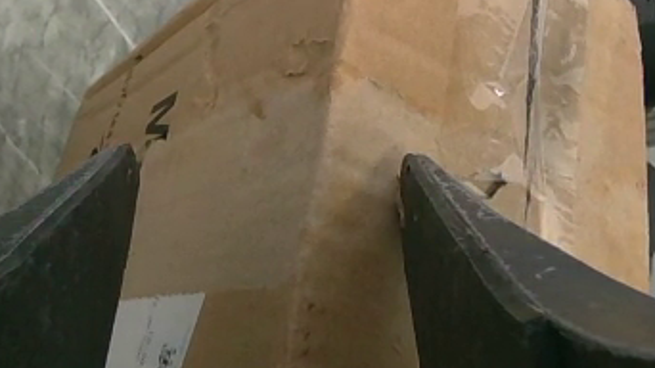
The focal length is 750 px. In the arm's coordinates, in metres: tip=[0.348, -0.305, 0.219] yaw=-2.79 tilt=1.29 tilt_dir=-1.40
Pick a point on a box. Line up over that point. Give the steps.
Box: pixel (401, 22)
Going straight down, the gripper lands at: (264, 168)
Error right in the image ~ 0.024 m
Error up in the image ~ 0.032 m
Image right, in the arm's axes = (cos(yaw), sin(yaw)) = (cos(-2.79), sin(-2.79)) = (-0.939, -0.344)
Image up, in the arm's axes = (-sin(yaw), cos(yaw)) = (0.344, -0.939)
Move = error right * image right + error up * image up = 0.024 * (-0.939, -0.344) + 0.032 * (0.344, -0.939) = (-0.012, -0.038) m
New position = tip + move = (0.348, -0.305) + (-0.012, -0.038) = (0.336, -0.343) m
Length of the move = sqrt((-0.012)**2 + (-0.038)**2) = 0.040 m
Already lined up (within 0.02 m)? 0.040 >= 0.02, so no
